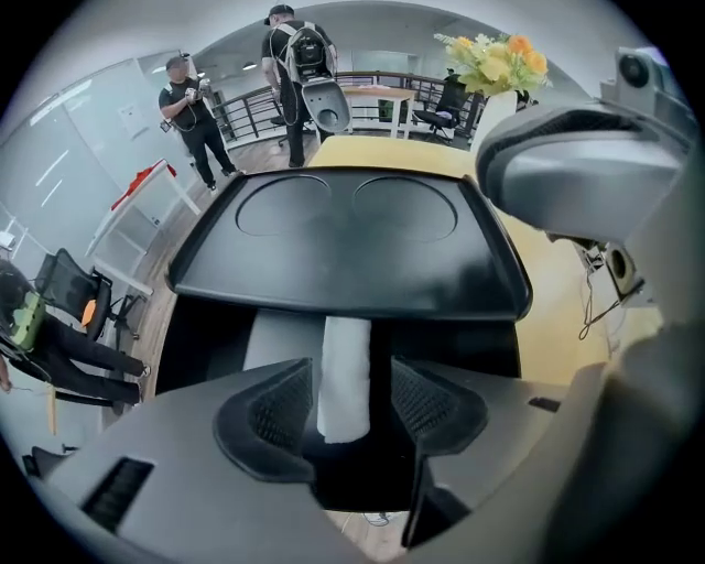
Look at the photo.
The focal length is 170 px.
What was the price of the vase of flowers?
The photo cannot show that.
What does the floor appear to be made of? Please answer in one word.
Wood
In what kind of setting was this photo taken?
It was taken indoors, in a room resembling an office or workspace.
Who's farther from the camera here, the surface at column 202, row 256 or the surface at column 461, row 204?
That's the surface at column 461, row 204.
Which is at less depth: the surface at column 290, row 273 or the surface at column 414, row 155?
The surface at column 290, row 273.
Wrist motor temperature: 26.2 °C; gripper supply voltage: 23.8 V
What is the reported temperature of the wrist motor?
It is 26.2 °C.
